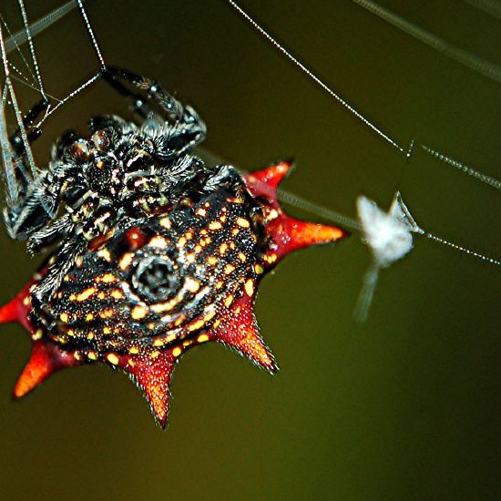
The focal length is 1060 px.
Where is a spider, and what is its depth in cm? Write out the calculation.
Position in the image: (142, 245)
Endpoints: (24, 395), (205, 129)
Apparent size = √((205 - 24)² + (395 - 129)²) = 322 px
Physical size ≈ 1.0 cm
Distance from the camera = focal length × physical size / apparent size = 1060 × 1.0 / 322 = 3.3 cm
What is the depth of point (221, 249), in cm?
3.4
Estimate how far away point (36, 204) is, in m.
0.04
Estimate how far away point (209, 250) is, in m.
0.03
